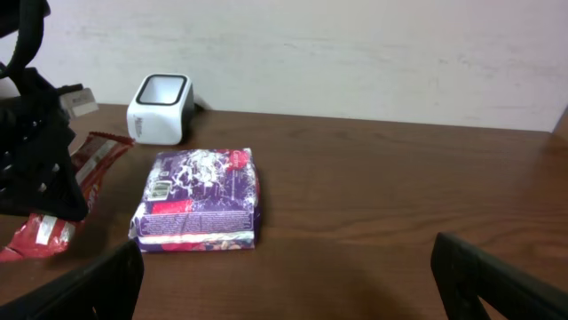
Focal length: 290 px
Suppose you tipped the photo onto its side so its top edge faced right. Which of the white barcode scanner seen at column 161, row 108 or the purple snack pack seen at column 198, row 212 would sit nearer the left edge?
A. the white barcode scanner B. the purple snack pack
B. the purple snack pack
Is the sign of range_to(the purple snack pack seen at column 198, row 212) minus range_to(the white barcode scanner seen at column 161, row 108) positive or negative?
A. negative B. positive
A. negative
